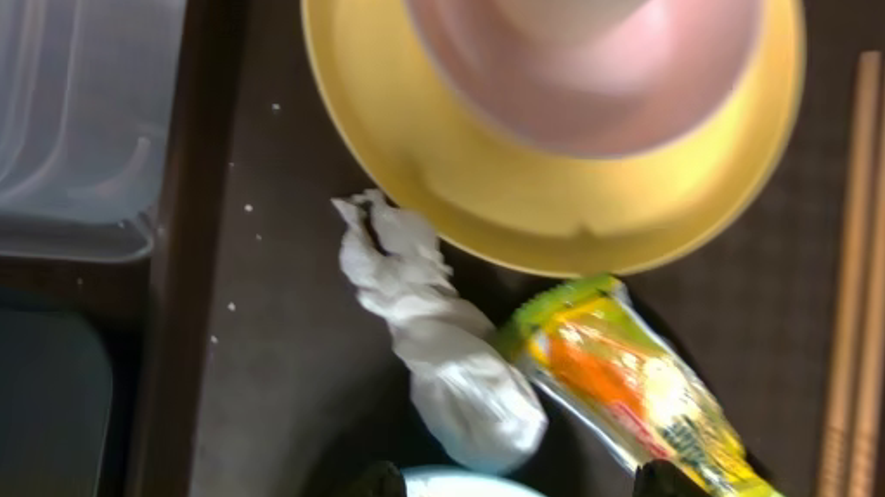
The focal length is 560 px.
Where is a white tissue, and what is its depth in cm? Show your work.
Location: (473, 397)
Opposite edges: (350, 198), (516, 466)
Size in the image = sqrt((516 - 350)^2 + (466 - 198)^2) = 315 px
Actual size ≈ 10.6 cm
Depth = focal length * actual size / size in the image = 560 * 10.6 / 315 = 18.8 cm
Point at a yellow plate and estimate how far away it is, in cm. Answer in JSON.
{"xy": [558, 215], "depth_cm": 21.1}
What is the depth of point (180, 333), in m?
0.19
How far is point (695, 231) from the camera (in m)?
0.21
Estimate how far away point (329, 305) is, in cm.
19.9
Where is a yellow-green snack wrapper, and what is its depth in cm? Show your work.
Location: (577, 340)
Opposite edges: (611, 450), (692, 370)
Size in the image = sqrt((692 - 611)^2 + (450 - 370)^2) = 114 px
Actual size ≈ 4.3 cm
Depth = focal length * actual size / size in the image = 560 * 4.3 / 114 = 21.1 cm
